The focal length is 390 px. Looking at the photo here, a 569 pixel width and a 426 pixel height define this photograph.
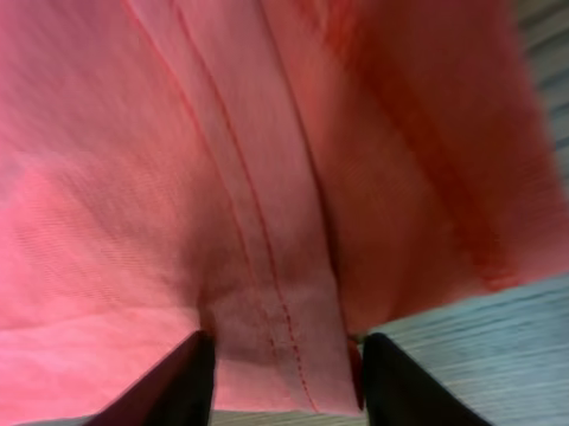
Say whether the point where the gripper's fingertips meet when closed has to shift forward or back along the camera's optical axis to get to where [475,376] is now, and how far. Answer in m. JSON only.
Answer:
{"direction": "forward", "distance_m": 0.021}

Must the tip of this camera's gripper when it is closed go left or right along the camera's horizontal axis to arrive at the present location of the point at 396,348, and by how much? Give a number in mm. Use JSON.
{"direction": "right", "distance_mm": 23}

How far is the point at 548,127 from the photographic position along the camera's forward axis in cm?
6.7

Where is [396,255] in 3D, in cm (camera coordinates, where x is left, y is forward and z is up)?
(-2.4, 8.3, -0.9)

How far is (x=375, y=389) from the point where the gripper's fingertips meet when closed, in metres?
0.024

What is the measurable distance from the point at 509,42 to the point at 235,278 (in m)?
0.071

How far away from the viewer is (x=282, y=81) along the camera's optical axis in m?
0.068

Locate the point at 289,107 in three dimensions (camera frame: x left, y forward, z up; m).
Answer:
(-0.001, 0.070, 0.019)

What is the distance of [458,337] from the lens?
0.348ft

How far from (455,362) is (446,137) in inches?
2.98

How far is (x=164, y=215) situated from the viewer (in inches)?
3.40

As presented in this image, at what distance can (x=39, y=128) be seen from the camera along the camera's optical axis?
0.077m

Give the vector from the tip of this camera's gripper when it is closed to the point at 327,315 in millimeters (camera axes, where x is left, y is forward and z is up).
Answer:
(-10, -4, 10)

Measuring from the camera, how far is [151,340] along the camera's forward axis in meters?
0.111

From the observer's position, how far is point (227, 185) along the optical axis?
0.262 ft

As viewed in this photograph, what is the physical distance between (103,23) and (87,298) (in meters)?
0.072

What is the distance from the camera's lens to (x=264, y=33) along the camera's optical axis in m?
0.064

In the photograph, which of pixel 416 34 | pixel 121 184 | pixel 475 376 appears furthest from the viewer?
pixel 475 376

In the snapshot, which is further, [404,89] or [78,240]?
[78,240]

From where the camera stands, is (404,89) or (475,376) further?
(475,376)

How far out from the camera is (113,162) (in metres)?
0.081

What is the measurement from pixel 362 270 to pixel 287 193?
25 mm

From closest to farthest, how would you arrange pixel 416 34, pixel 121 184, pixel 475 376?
pixel 416 34 → pixel 121 184 → pixel 475 376

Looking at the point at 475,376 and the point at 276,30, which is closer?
the point at 276,30

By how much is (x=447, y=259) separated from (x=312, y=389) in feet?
0.165

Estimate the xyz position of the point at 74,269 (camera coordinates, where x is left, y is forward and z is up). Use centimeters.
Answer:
(5.4, 9.8, -1.4)

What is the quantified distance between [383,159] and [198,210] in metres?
0.041
